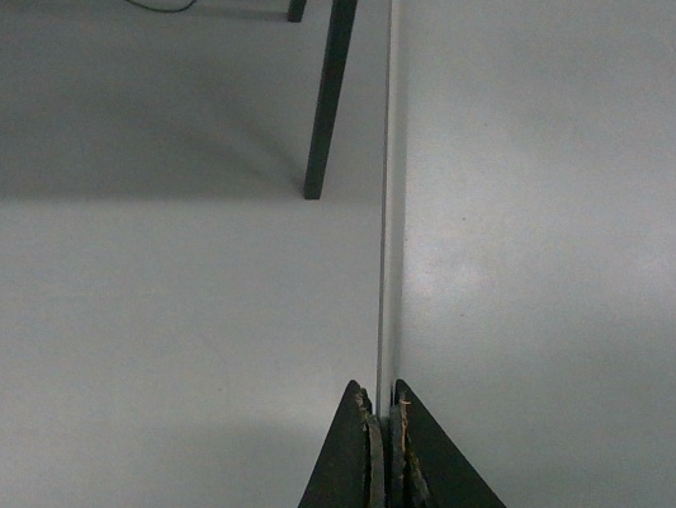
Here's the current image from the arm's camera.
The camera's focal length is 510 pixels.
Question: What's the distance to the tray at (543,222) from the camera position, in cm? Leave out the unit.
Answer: 11.9

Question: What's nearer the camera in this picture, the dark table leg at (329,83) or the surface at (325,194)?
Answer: dark table leg at (329,83)

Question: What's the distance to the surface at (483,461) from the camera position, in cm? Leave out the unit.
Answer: 10.2

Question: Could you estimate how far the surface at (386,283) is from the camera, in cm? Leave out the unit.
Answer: 12.4

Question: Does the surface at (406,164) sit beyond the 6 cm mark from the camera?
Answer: yep

